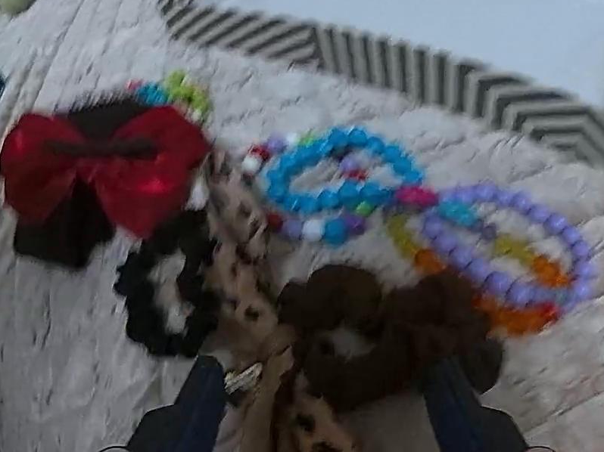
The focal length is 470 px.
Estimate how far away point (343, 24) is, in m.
0.298
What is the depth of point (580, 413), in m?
0.139
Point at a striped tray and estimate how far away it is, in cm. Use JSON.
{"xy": [517, 33], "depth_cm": 27.4}
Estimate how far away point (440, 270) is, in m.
0.176
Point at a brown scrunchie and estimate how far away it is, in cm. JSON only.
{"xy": [416, 326], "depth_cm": 14.0}
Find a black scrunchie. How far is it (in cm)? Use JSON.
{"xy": [185, 234], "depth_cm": 19.2}
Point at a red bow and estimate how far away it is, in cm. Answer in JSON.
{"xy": [42, 162], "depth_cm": 18.3}
